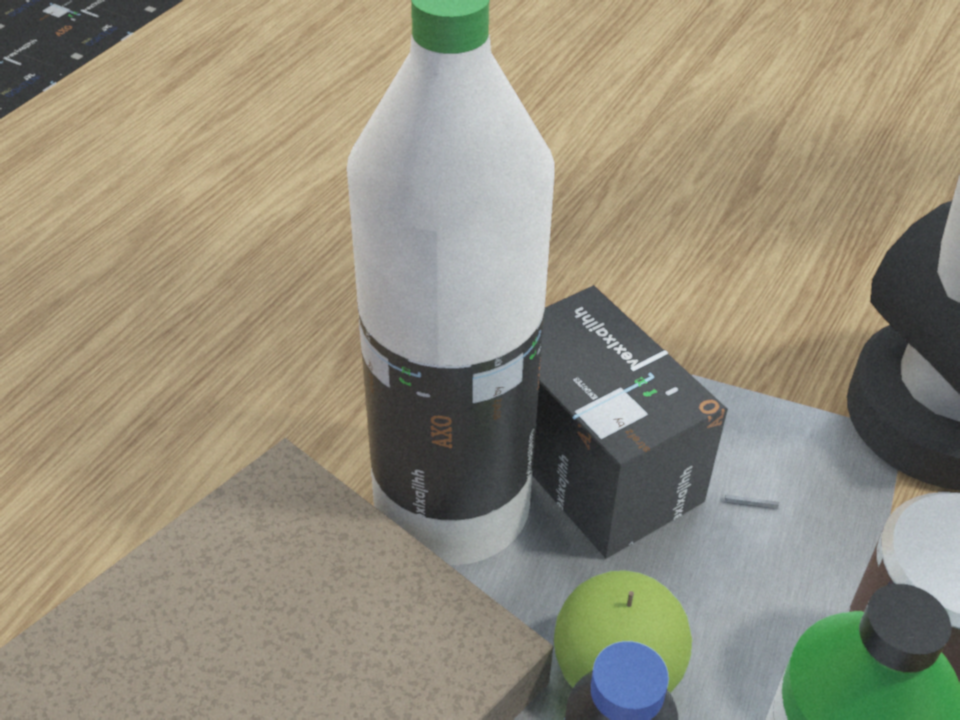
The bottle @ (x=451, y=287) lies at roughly 49.8 cm from the camera.
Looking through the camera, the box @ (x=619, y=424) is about 60.8 cm away.
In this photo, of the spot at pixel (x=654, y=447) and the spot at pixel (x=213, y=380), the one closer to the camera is the spot at pixel (x=654, y=447).
